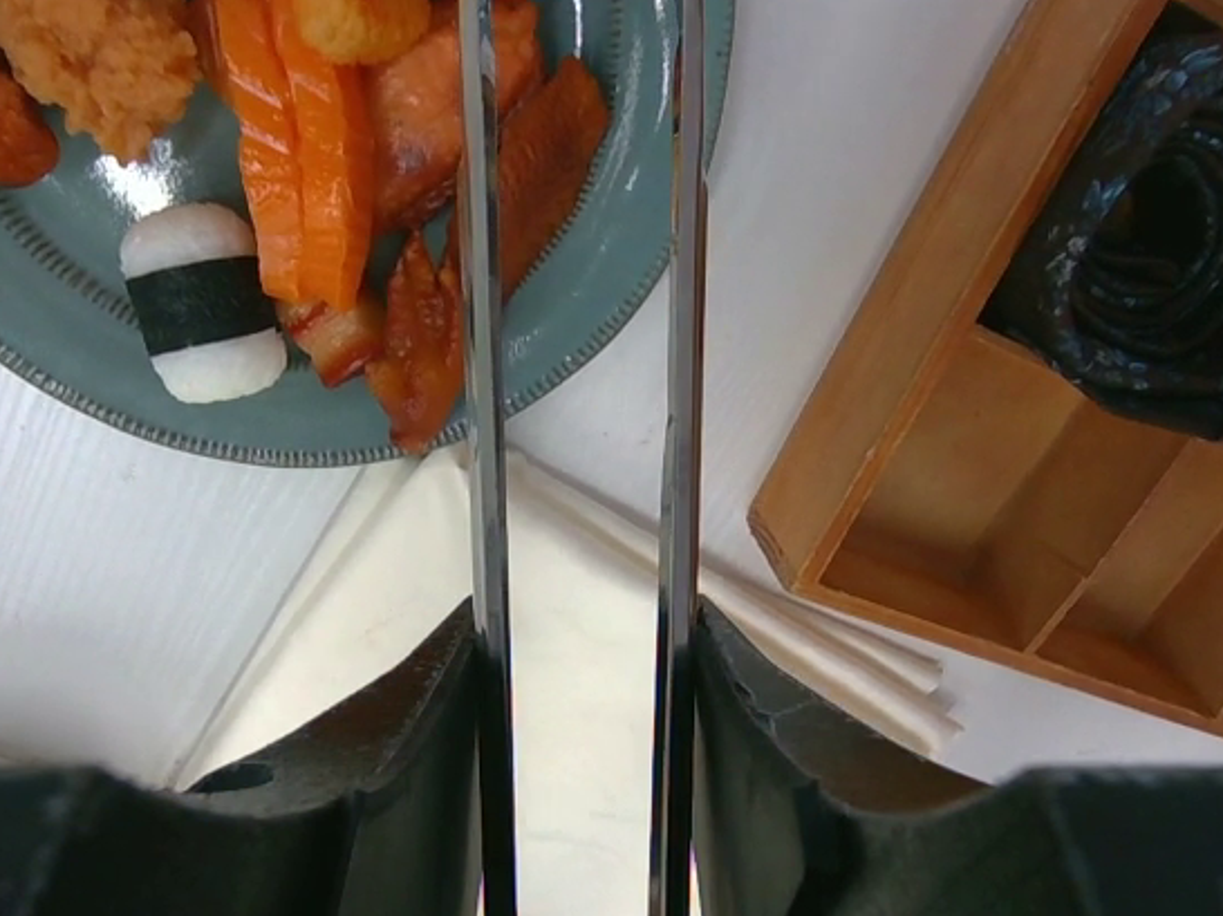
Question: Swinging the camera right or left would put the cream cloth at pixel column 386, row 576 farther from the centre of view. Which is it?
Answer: right

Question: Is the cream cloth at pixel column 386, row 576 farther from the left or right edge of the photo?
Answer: right

